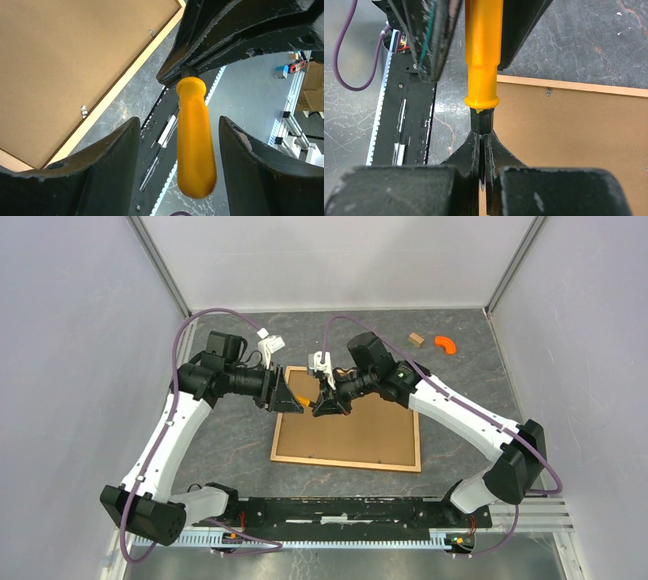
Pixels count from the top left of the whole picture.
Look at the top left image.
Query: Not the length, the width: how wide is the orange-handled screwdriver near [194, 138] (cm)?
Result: About 1.7 cm.
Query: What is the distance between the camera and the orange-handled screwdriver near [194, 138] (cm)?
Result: About 10.4 cm.
